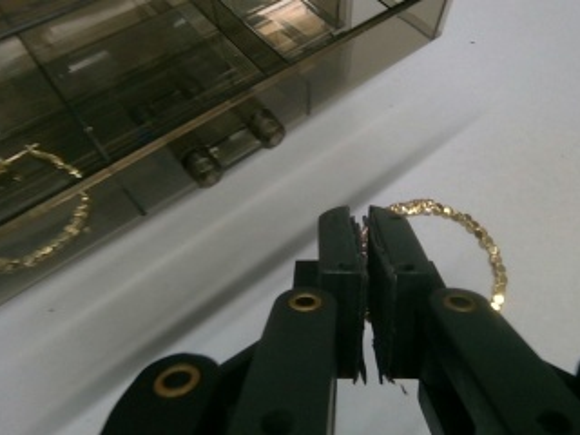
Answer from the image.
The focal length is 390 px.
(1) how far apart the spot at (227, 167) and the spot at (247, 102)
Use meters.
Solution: 0.022
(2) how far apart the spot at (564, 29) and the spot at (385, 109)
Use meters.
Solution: 0.164
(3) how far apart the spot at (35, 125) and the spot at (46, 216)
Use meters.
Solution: 0.072
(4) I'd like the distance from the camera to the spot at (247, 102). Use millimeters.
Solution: 126
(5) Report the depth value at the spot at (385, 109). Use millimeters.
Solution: 245
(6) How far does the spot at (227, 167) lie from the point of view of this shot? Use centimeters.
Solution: 12.8
